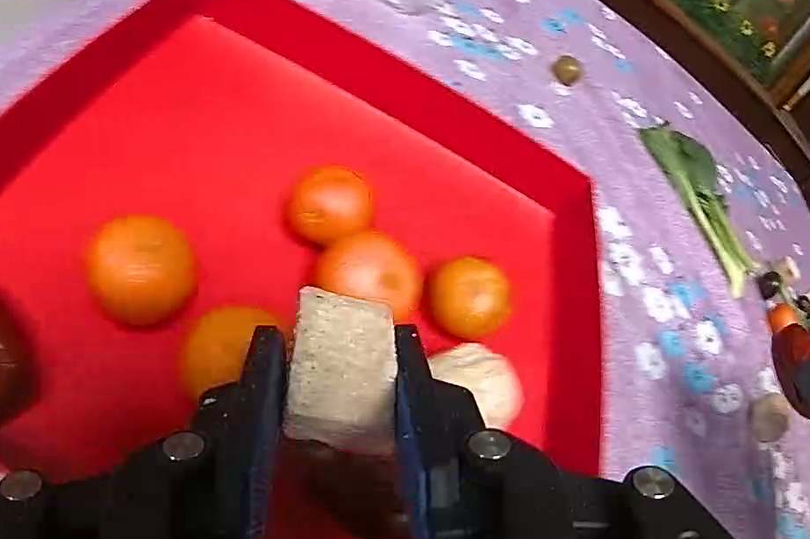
closer: the pale cut chunk located at (x=340, y=399) or the red tray	The pale cut chunk.
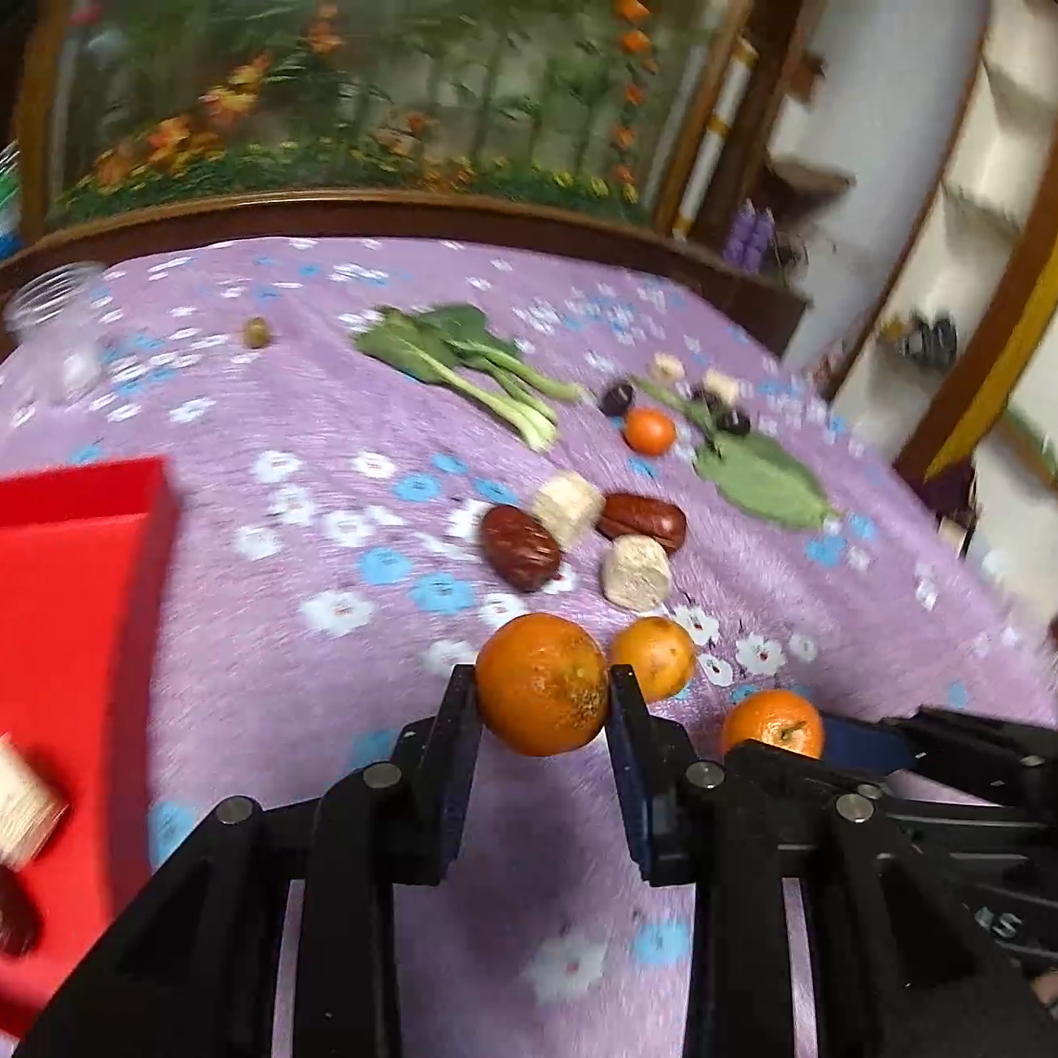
closer: the orange located at (x=543, y=674) or the brown date located at (x=520, y=548)	The orange.
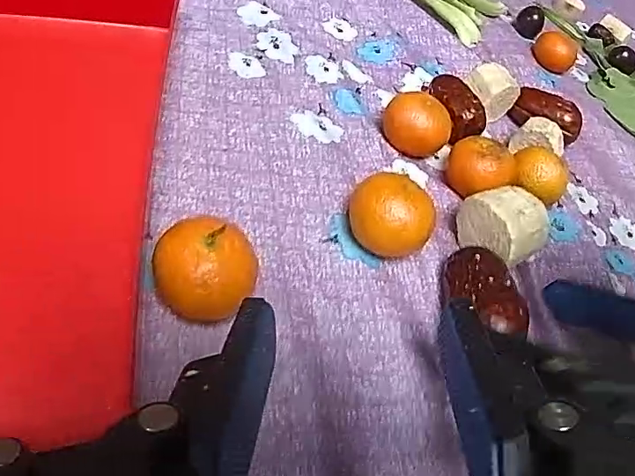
closer: the tangerine located at (x=480, y=163) or the orange located at (x=201, y=263)	The orange.
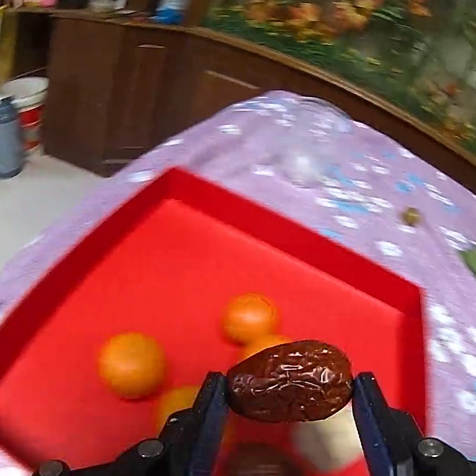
closer: the wrinkled brown date located at (x=302, y=379) or the red tray	The wrinkled brown date.
